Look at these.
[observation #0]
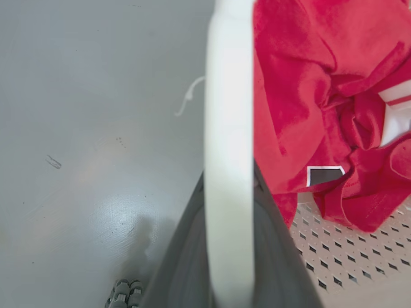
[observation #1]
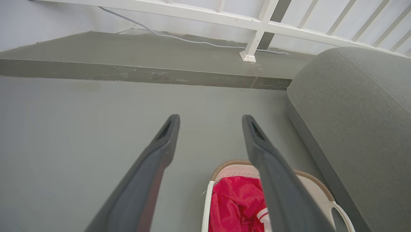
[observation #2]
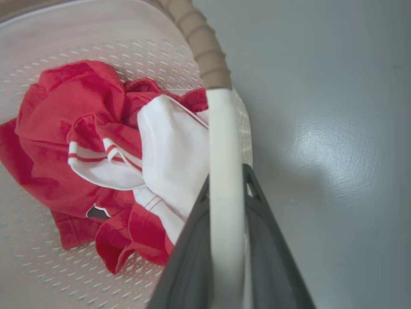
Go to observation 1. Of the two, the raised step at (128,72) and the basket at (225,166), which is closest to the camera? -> the basket
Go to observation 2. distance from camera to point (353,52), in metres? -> 0.175 m
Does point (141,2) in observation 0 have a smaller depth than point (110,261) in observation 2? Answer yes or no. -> no
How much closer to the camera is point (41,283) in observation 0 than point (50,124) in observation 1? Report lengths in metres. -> 0.105 m
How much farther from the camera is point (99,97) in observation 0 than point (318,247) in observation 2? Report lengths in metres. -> 0.131 m
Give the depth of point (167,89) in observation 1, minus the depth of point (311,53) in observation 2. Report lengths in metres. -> 0.459 m
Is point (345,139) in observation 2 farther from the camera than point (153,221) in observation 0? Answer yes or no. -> no
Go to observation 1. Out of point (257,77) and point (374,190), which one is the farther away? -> point (257,77)
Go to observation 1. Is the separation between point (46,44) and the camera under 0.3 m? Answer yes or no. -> no
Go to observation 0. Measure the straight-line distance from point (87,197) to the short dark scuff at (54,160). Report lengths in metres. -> 0.070 m
